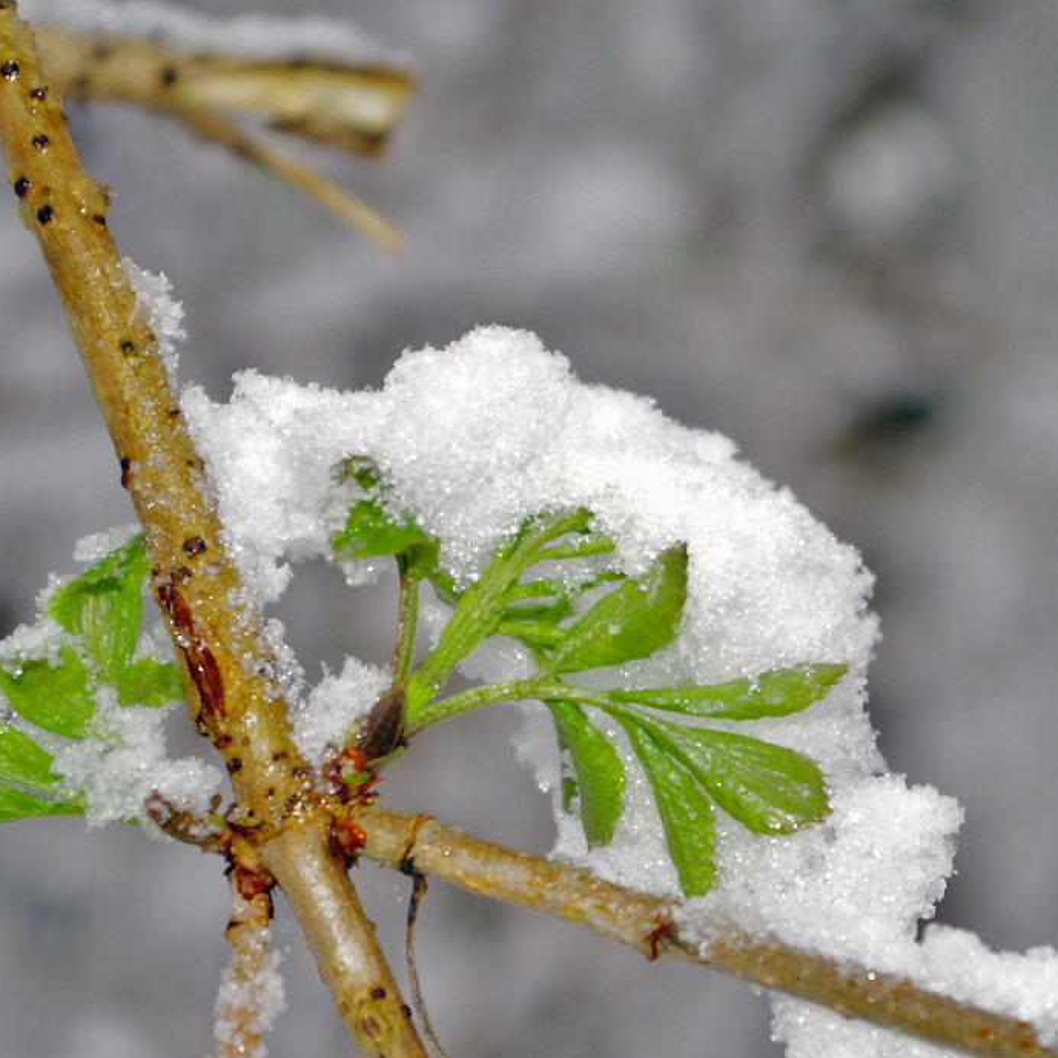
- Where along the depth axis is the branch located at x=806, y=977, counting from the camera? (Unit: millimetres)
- 144 millimetres.
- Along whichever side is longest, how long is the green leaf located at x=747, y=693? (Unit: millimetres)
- 26 millimetres.
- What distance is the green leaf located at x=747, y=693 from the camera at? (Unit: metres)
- 0.160 metres.
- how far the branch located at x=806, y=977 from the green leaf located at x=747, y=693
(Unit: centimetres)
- 3.2 centimetres.
